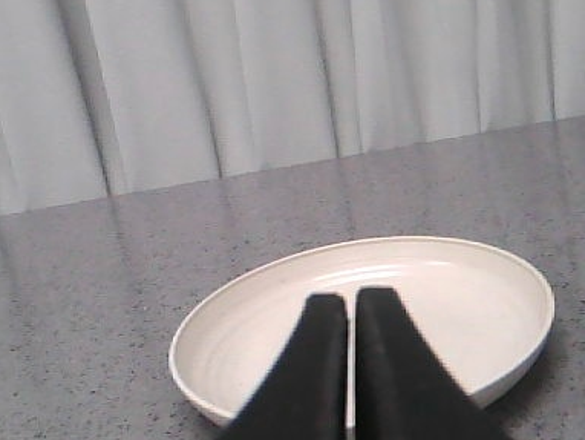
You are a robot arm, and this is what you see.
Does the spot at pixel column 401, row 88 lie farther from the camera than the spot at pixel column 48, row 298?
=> yes
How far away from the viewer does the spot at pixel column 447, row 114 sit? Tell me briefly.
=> Somewhere near 822 mm.
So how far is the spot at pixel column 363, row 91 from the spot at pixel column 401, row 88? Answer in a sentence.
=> That's roughly 43 mm.
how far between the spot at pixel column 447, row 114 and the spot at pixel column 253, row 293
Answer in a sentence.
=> They're about 436 mm apart.
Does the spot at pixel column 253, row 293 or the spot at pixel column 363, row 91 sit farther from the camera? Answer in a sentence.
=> The spot at pixel column 363, row 91 is deeper.
